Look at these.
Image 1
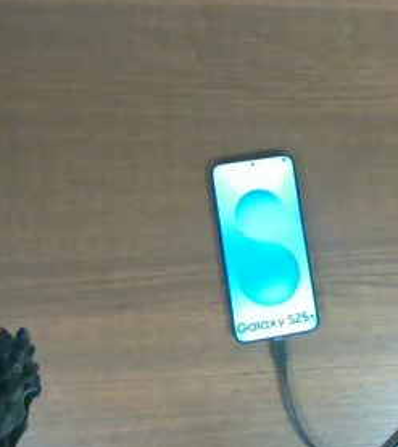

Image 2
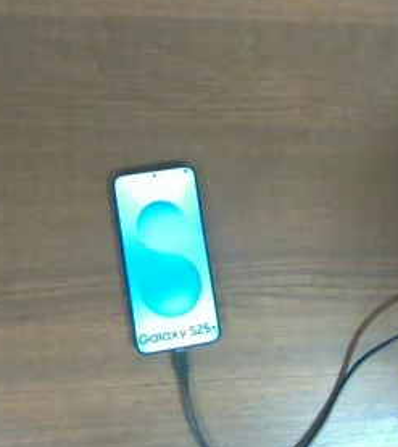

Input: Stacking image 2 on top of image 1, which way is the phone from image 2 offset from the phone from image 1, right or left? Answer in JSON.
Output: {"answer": "left"}
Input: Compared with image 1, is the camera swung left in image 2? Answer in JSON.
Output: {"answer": "no"}
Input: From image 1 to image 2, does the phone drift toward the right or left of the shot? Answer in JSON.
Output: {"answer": "left"}
